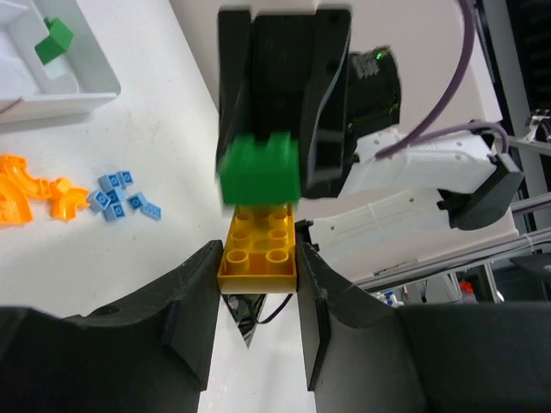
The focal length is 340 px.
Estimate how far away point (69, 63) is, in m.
0.356
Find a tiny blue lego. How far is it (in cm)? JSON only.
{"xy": [98, 200], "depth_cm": 32.3}
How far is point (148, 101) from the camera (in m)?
0.489
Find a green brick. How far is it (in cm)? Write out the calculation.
Location: (259, 172)
Opposite edges: (219, 172), (298, 167)
Span in pixels = sqrt((298 - 219)^2 + (172 - 167)^2) = 79 px
Actual span: about 3.5 cm
Distance from the camera = focal length * actual span / span in pixels = 340 * 3.5 / 79 = 15.1 cm
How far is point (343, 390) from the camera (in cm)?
6.4
